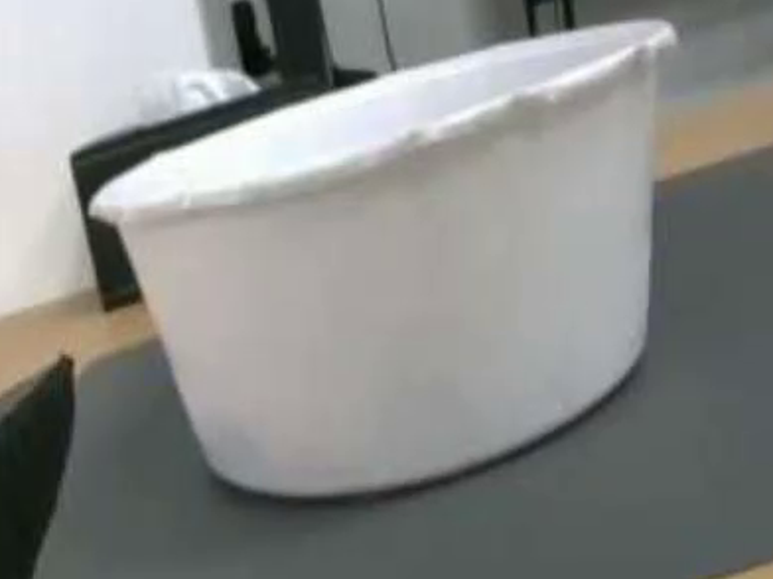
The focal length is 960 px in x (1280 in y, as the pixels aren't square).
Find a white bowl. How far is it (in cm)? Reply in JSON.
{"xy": [395, 266], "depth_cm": 29.3}
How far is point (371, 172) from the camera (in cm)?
28.2
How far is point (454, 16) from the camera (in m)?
3.027
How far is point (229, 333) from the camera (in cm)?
31.7
